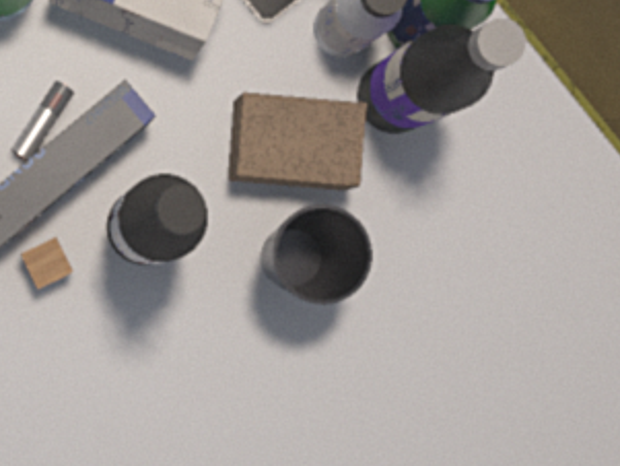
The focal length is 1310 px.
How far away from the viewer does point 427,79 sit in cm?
91.6

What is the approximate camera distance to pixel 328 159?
1006mm

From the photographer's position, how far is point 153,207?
82.1 cm

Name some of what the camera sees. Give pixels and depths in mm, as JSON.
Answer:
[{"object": "cup", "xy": [318, 254], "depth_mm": 1047}]

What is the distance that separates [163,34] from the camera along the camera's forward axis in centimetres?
98.0

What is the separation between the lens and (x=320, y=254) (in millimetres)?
1047

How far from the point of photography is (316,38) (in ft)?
3.462
